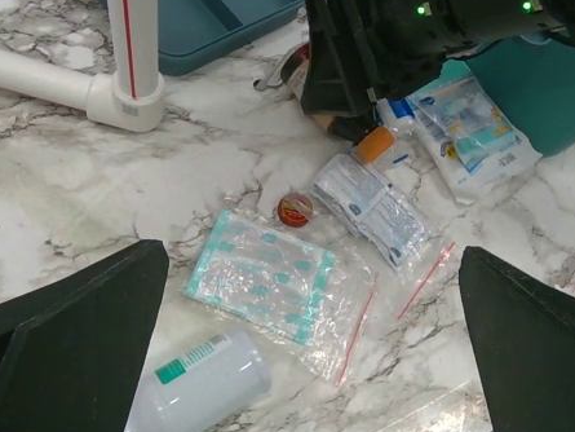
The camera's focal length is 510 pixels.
Is the white bottle at (198,384) located more distant from the camera compared to the small red tin at (296,210)? Yes or no?
Answer: no
Is the spot at (433,343) located more distant from the camera compared to the spot at (521,148)? Yes or no?
Answer: no
Is the spot at (225,270) located more distant from the camera compared to the blue-white pack at (468,131)? Yes or no?
Answer: no
Is the spot at (449,415) located more distant from the camera compared to the spot at (293,117)? Yes or no?
Answer: no
Is the spot at (309,427) located more distant from the camera compared to the spot at (284,87)? Yes or no?
Answer: no
